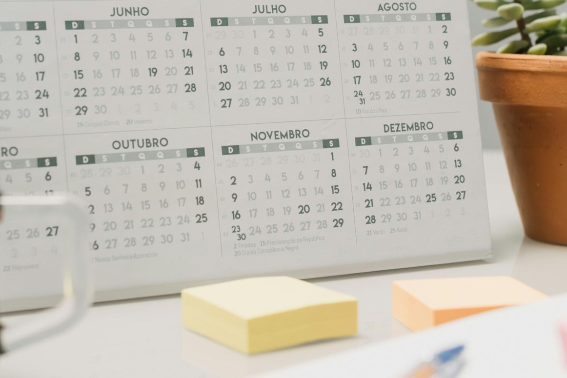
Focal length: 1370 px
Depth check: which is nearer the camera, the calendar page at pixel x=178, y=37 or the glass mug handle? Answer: glass mug handle
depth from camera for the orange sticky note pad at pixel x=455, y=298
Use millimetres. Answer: 407
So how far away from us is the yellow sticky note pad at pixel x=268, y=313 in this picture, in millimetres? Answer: 395
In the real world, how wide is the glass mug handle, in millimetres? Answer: 28
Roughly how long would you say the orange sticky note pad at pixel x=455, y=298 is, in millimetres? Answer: 45
